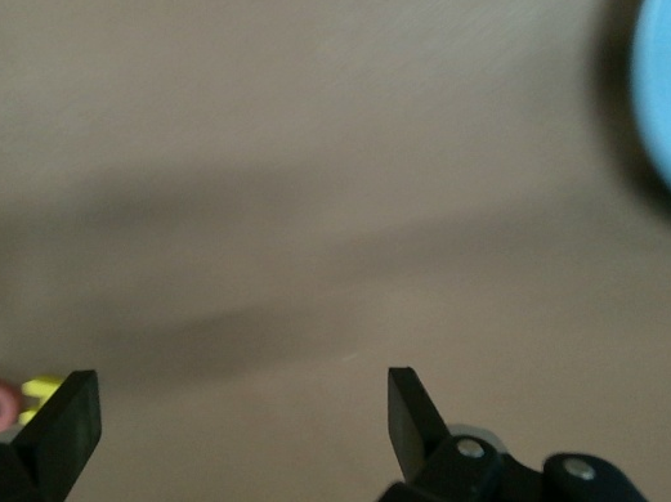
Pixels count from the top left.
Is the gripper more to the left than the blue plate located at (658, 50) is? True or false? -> true
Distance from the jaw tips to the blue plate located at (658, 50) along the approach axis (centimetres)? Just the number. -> 8.3
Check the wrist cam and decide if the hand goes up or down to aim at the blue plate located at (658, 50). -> up
